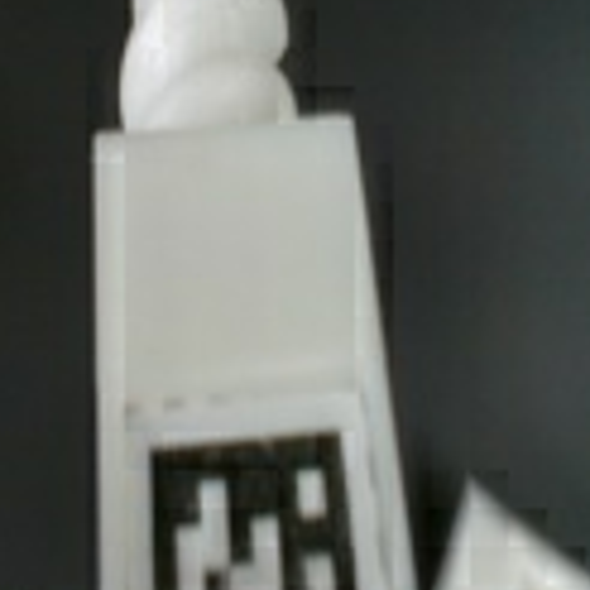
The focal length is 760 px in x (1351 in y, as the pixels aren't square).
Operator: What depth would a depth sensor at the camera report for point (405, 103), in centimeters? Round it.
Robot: around 24 centimeters
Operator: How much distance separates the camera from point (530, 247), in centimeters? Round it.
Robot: around 24 centimeters
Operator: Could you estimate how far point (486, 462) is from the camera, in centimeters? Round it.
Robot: around 24 centimeters
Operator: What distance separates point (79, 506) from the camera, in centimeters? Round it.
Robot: around 22 centimeters
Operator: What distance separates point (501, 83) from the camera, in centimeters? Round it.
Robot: around 24 centimeters
